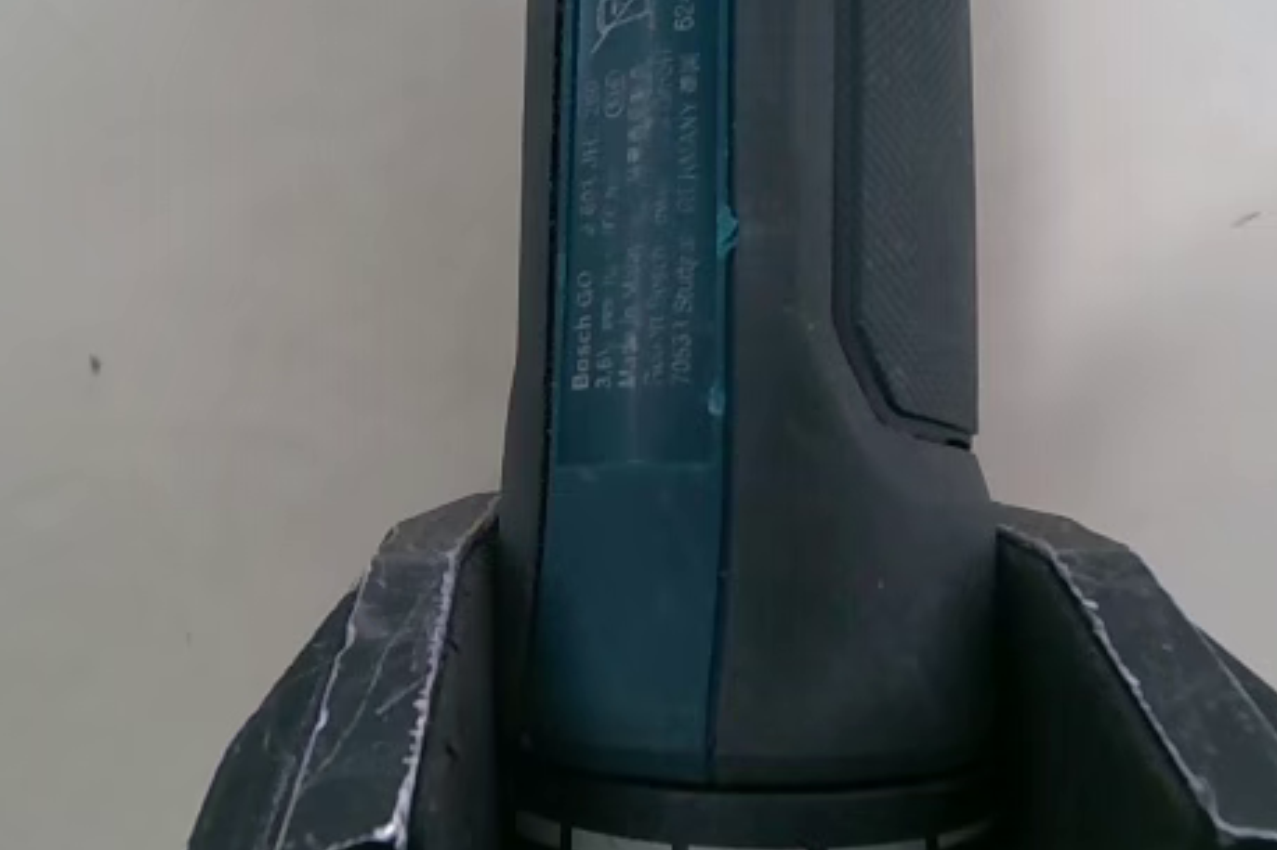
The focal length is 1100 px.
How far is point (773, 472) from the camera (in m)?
0.071
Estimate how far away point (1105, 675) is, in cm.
6.6
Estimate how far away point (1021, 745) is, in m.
0.077
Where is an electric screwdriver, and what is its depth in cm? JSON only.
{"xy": [751, 522], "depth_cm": 7.0}
